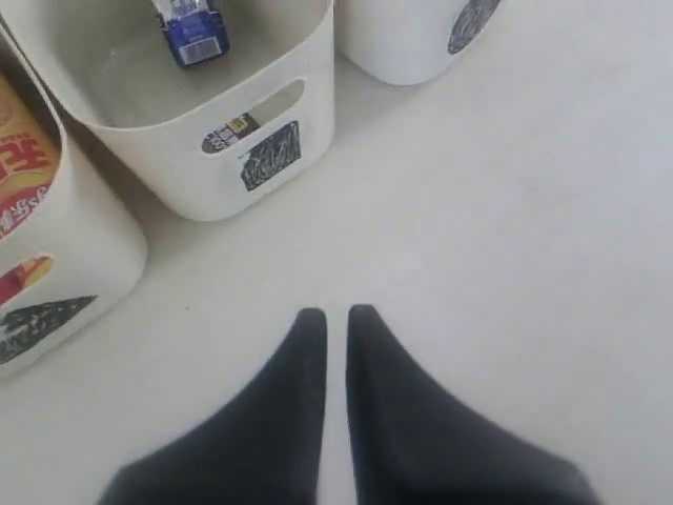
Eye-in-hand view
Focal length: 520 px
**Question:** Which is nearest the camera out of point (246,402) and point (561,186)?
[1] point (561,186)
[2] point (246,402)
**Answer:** 2

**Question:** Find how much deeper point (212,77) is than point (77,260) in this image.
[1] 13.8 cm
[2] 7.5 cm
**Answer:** 1

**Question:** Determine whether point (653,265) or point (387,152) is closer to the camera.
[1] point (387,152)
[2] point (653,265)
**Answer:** 2

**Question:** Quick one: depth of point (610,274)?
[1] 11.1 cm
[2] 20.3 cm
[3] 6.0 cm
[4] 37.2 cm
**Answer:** 4

